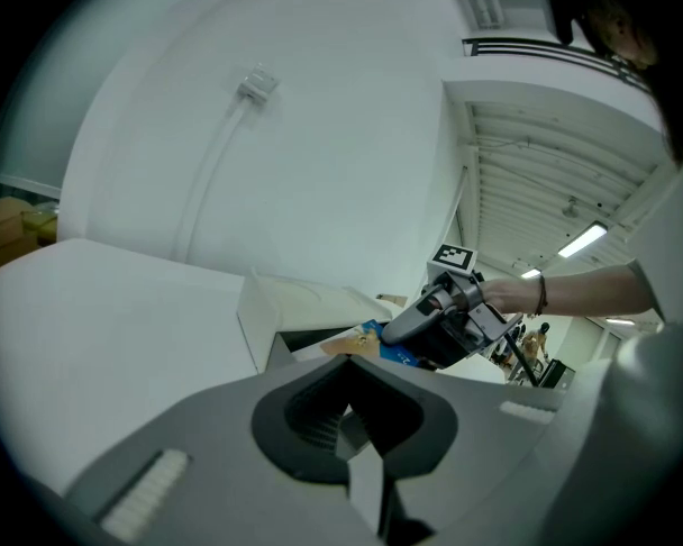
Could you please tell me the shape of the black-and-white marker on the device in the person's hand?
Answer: The marker is roughly square.
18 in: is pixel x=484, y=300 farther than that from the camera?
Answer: no
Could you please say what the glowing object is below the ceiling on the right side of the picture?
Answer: It is a long ceiling light that is switched on.
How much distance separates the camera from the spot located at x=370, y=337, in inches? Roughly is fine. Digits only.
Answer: 8
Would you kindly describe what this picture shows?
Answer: A wide-angle view from a gripper shows a person's arm using another handheld gripper near a colorful packet and a pale box on a white surface, in a bright room with white walls.
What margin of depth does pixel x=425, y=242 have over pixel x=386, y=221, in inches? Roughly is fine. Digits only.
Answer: 22
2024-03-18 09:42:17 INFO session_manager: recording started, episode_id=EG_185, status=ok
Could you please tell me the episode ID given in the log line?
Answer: EG_185
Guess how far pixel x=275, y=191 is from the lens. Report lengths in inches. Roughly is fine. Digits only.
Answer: 18
